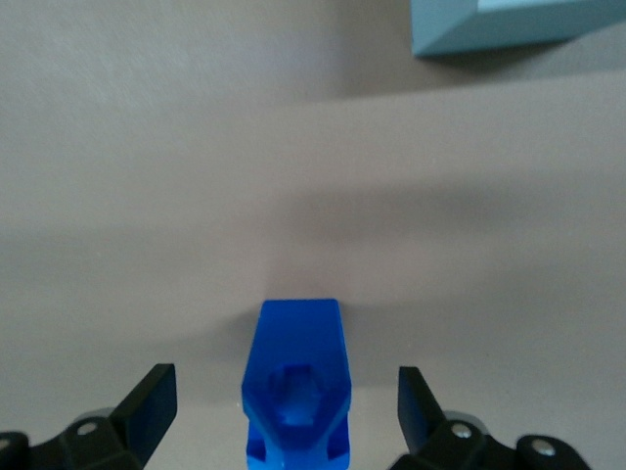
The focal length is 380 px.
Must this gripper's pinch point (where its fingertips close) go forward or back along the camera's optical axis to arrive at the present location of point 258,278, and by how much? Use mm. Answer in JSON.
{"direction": "forward", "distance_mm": 66}

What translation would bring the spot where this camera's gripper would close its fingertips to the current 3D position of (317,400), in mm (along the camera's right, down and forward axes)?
(10, 13, -4)

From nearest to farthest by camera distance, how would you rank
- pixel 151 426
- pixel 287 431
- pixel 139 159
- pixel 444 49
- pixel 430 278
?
pixel 151 426 → pixel 287 431 → pixel 444 49 → pixel 139 159 → pixel 430 278

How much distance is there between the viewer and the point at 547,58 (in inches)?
7.60

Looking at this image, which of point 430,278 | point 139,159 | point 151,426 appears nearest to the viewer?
point 151,426

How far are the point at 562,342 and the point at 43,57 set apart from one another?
336mm

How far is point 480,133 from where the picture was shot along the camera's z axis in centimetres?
20.2

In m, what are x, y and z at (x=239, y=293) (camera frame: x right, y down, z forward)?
(-0.046, 0.034, 0.223)

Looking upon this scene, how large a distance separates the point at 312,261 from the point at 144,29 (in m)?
0.147

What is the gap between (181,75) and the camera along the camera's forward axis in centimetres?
19.0

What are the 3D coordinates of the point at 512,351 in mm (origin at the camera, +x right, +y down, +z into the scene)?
(124, 74, 239)

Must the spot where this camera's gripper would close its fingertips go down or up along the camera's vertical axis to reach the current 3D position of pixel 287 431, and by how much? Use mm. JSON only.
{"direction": "down", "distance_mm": 21}

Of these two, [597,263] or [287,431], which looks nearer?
[287,431]

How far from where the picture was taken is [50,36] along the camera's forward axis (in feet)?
0.601

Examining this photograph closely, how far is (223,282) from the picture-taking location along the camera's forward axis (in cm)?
22.1

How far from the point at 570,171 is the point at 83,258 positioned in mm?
280

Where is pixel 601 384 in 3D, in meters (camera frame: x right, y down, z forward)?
(0.188, 0.099, 0.248)

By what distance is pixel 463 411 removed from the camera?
0.820ft

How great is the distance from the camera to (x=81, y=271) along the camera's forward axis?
0.216m

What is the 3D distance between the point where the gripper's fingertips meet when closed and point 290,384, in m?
0.011

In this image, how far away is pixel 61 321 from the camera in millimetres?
224

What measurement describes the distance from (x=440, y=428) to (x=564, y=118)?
185mm

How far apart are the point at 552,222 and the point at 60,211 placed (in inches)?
10.96

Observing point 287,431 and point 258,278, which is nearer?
point 287,431

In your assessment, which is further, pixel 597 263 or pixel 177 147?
pixel 597 263

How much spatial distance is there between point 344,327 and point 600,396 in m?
0.181

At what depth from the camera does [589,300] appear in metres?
0.231
